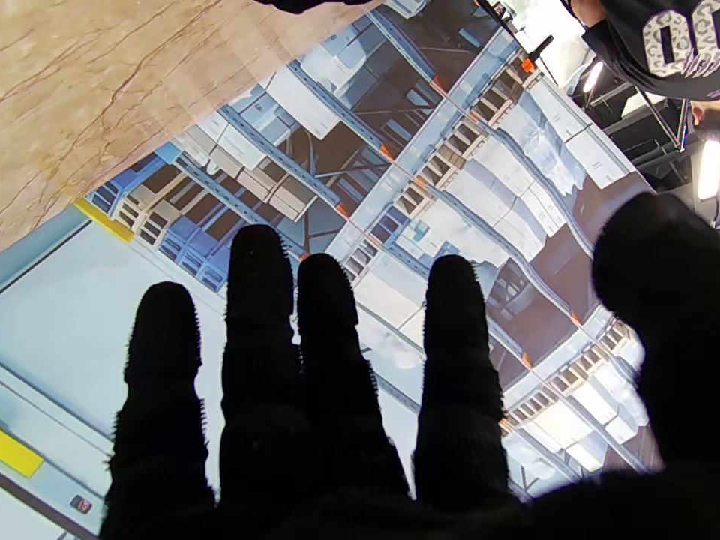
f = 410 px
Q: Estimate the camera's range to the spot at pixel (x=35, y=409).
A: The camera is 35.9 cm from the spot at pixel (x=35, y=409).
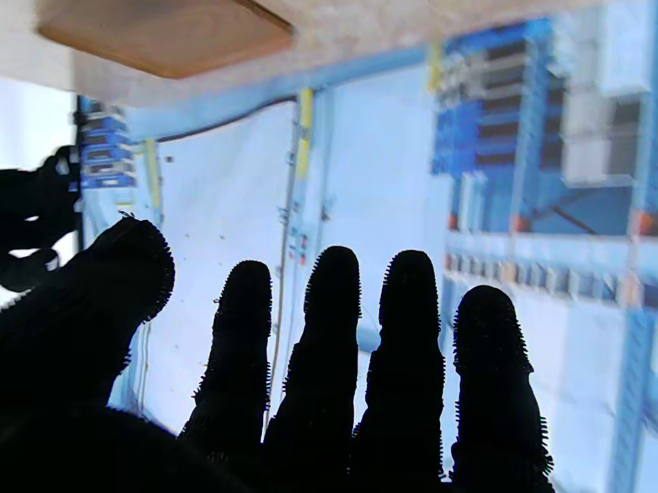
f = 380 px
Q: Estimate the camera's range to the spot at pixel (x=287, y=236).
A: The camera is 62.2 cm from the spot at pixel (x=287, y=236).
